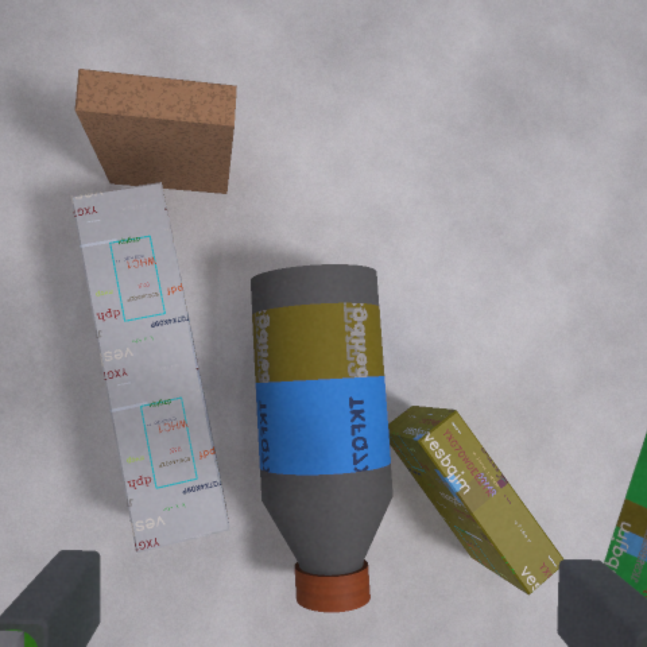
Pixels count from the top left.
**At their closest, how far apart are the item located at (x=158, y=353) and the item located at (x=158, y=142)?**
Approx. 1.3 centimetres.

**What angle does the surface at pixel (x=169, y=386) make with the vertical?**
Approx. 90 deg.

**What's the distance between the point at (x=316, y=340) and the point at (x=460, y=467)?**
Approx. 7.4 centimetres.

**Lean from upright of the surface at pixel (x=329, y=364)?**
Approx. 88 deg.

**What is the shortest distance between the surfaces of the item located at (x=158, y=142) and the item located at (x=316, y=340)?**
Approx. 4.6 centimetres.

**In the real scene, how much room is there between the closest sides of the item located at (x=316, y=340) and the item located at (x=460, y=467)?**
Approx. 0.5 centimetres.

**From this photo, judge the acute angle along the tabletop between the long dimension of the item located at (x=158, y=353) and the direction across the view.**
Approx. 78 deg.

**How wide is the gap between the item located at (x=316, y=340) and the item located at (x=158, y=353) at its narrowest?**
Approx. 1.5 centimetres.

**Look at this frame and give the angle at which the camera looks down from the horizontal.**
Approx. 77 deg.

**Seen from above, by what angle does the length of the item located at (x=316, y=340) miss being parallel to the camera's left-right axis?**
Approx. 86 deg.

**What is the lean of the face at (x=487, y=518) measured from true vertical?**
Approx. 89 deg.

